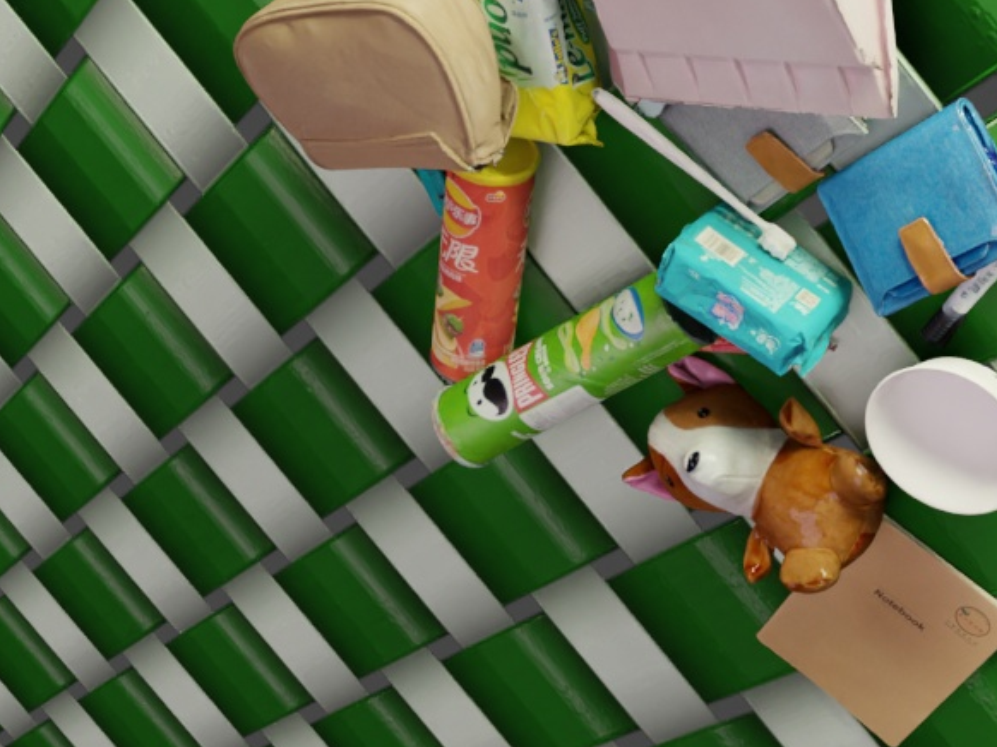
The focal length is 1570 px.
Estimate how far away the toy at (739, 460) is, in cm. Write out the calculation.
Edges: (668, 369), (876, 534)
Physical size ≈ 19.9 cm
Apparent size = √((876 - 668)² + (534 - 369)²) = 265 px
Distance from the camera = focal length × physical size / apparent size = 1570 × 19.9 / 265 = 117.9 cm
